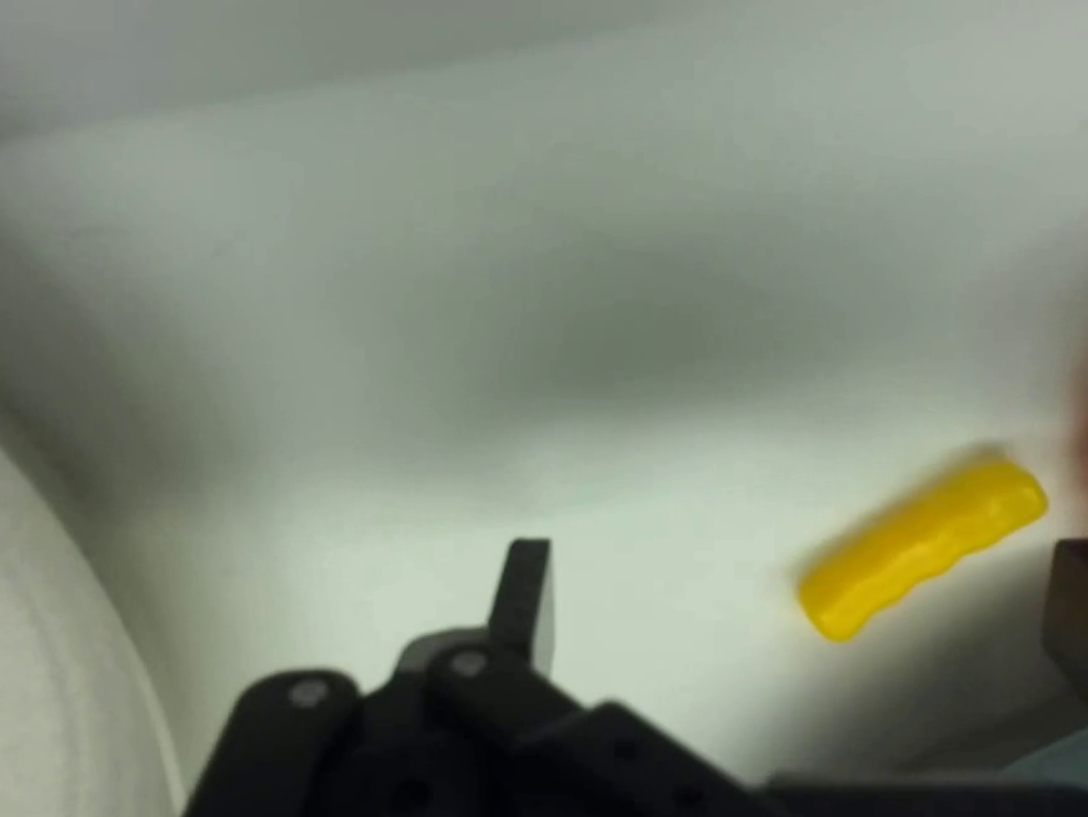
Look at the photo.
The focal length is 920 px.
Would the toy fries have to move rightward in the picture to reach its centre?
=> No.
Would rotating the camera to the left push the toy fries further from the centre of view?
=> Yes.
